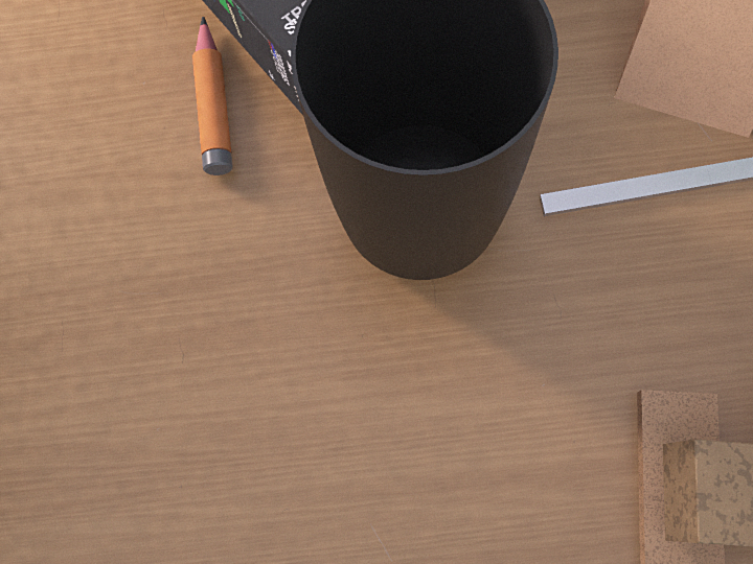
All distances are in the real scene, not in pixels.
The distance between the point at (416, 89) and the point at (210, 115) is 10.6 cm.
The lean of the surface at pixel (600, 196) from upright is 89 degrees.
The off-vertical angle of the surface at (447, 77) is 2 degrees.
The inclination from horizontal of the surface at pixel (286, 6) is 0 degrees.
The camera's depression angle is 74 degrees.
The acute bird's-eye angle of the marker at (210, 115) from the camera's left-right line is 82 degrees.
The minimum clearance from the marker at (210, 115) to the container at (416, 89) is 5.5 cm.
